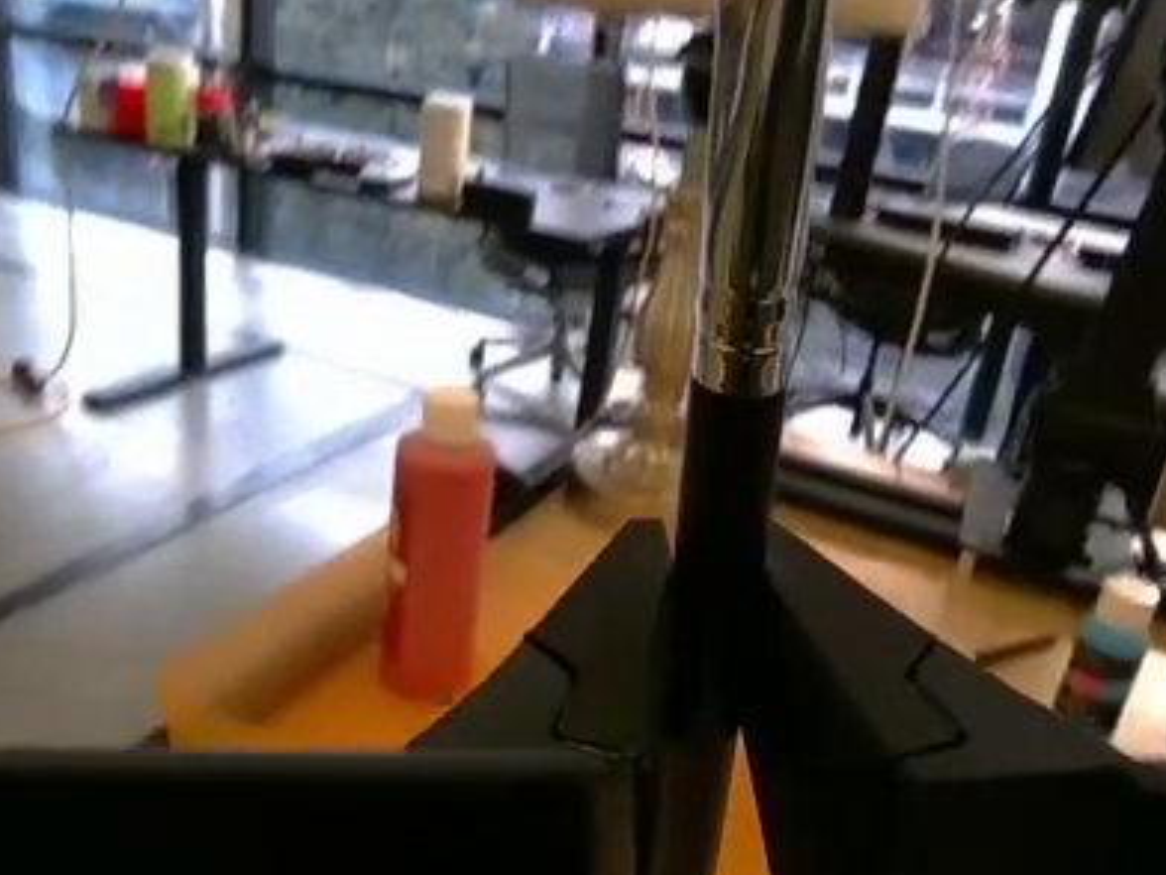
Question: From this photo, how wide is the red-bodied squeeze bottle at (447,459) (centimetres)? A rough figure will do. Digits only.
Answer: 5

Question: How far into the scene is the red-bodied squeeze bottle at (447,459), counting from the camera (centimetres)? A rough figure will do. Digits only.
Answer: 45

